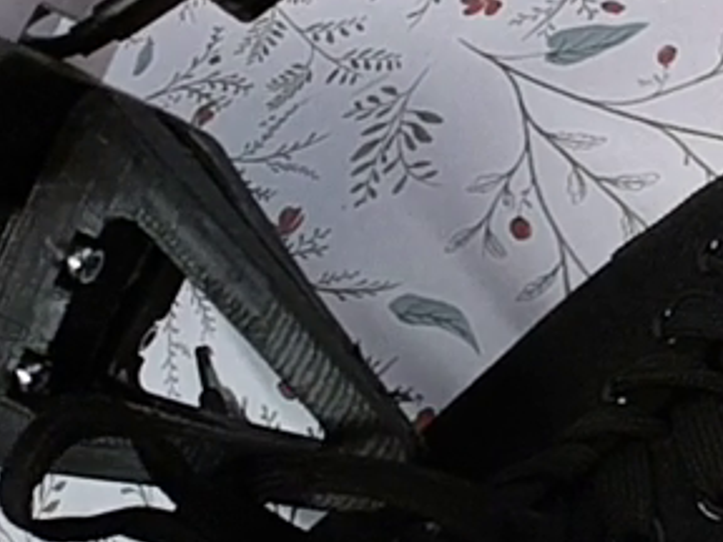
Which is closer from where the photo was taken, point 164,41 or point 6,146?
point 6,146

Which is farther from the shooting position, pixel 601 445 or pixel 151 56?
pixel 151 56

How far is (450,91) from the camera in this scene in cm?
27.0

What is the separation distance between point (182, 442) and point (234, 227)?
1.43 inches

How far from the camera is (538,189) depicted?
9.16 inches

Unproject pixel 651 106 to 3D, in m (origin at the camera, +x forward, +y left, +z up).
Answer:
(0.230, -0.081, 0.048)

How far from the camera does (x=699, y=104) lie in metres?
0.223

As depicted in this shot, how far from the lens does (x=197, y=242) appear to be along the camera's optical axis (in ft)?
0.431

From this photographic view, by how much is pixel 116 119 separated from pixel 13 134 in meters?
0.016

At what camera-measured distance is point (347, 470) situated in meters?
0.133

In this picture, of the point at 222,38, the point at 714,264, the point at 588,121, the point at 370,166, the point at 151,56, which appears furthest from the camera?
the point at 151,56

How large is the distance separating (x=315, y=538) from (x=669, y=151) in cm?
14.3

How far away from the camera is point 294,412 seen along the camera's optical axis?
229mm

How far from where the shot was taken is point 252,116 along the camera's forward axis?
1.024ft

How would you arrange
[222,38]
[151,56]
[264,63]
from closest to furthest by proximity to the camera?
[264,63], [222,38], [151,56]

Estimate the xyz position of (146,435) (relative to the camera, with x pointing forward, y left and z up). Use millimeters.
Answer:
(138, 36, -27)

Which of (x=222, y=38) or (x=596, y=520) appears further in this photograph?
(x=222, y=38)

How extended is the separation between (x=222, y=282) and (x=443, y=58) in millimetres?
171

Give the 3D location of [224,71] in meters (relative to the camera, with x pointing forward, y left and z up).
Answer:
(0.338, 0.056, 0.081)

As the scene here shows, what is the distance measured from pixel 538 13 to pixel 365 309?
11.6cm

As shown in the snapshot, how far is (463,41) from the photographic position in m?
0.280

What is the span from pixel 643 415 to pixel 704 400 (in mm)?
11

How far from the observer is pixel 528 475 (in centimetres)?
13.7
